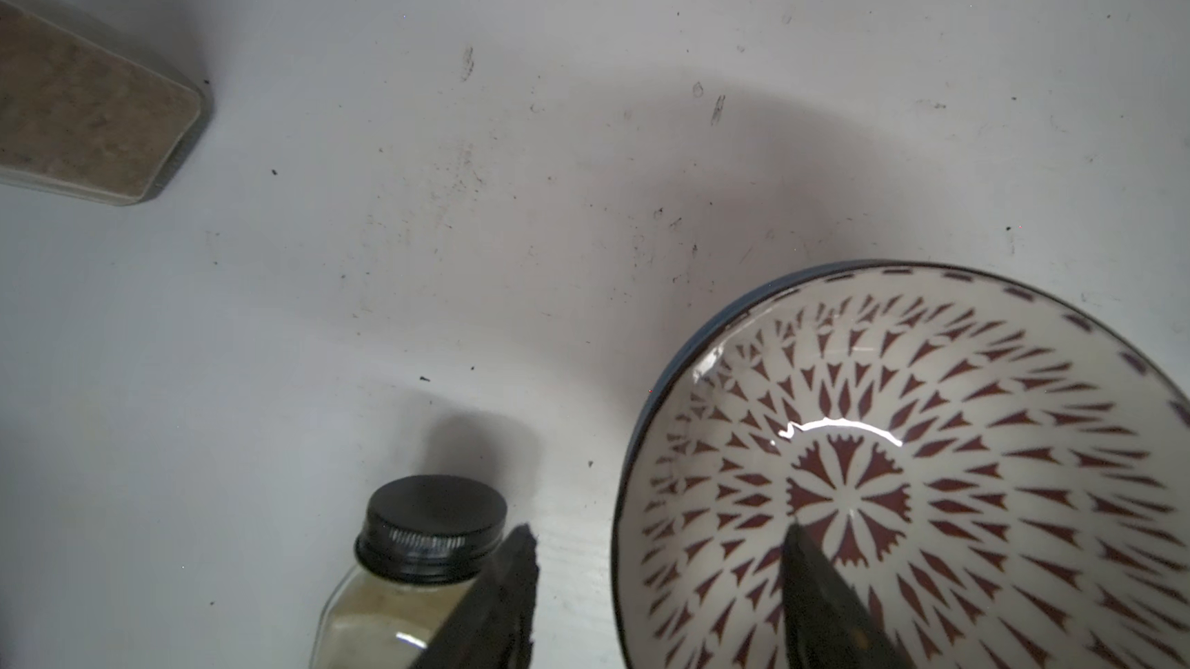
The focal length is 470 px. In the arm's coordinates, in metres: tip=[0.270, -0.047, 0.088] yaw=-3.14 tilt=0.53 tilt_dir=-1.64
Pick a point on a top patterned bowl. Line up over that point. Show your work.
Top patterned bowl: pixel (908, 407)
Where the gripper would land: (650, 532)
Error right in the picture ≈ 0.071 m
Error up in the picture ≈ 0.020 m
Picture right, in the arm's axes = (cos(yaw), sin(yaw)) = (cos(-3.14), sin(-3.14)) = (-1.000, -0.002)
Picture up, in the arm's axes = (-sin(yaw), cos(yaw)) = (0.002, -1.000)
Move = error right * picture right + error up * picture up = 0.071 * (-1.000, -0.002) + 0.020 * (0.002, -1.000) = (-0.071, -0.020) m
Target = tip + move = (0.270, -0.047) + (-0.071, -0.020) = (0.199, -0.067) m
Distance to move = sqrt((-0.071)^2 + (-0.020)^2) = 0.074 m
Lined up already (within 0.02 m)? 0.074 >= 0.02, so no
